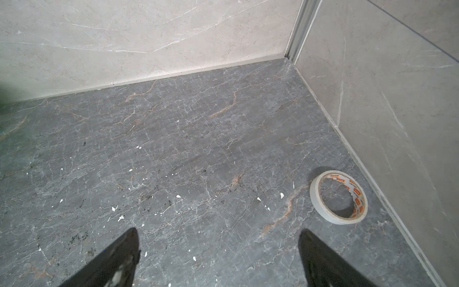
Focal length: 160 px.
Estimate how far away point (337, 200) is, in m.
0.316
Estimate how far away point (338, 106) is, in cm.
43.6
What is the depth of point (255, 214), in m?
0.306
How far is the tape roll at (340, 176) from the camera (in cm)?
31.7
